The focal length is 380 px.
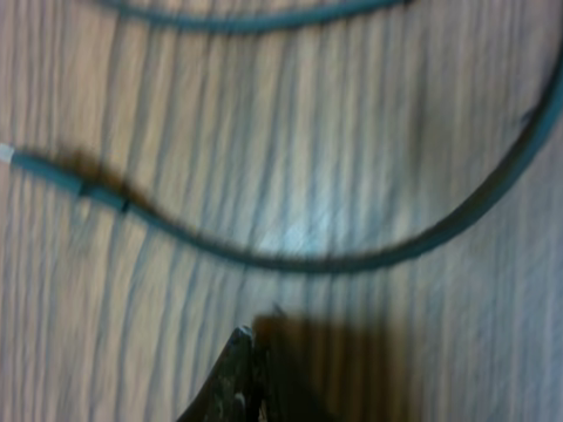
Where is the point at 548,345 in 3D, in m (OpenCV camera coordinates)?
(0.055, 0.028, 0.081)

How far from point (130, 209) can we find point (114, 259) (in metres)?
0.017

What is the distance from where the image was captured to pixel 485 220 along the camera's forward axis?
8.4 cm

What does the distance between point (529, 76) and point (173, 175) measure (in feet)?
0.294

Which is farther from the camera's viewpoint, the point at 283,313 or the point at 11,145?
the point at 11,145

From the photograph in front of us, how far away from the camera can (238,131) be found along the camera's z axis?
102 mm

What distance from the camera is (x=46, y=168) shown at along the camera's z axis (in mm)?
114

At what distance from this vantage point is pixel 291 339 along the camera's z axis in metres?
0.098

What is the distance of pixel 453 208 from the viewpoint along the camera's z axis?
0.282 feet

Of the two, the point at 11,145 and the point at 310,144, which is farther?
the point at 11,145

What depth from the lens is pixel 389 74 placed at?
0.296 ft

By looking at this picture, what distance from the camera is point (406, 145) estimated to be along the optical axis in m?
0.089

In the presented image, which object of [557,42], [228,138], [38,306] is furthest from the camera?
[38,306]

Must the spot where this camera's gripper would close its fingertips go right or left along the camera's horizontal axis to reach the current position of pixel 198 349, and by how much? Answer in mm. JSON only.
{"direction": "left", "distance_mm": 19}

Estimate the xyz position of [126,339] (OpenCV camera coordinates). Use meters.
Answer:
(-0.047, 0.039, 0.113)

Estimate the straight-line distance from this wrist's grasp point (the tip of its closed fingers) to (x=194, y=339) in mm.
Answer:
24

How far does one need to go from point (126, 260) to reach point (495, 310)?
0.098 metres

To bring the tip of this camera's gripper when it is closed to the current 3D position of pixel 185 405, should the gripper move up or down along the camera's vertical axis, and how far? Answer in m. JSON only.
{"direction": "down", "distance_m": 0.021}

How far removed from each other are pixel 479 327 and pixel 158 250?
0.276 feet

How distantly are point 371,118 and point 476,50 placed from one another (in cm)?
2.6

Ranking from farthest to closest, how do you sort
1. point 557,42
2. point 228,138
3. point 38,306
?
1. point 38,306
2. point 228,138
3. point 557,42

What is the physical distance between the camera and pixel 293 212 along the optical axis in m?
0.097

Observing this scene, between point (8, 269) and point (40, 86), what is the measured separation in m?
0.064

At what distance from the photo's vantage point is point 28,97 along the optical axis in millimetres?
126

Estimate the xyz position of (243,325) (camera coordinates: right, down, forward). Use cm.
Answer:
(-1.0, 3.1, 10.1)

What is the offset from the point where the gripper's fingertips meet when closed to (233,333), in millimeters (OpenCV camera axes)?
(-9, -2, 7)

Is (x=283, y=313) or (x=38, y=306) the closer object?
(x=283, y=313)
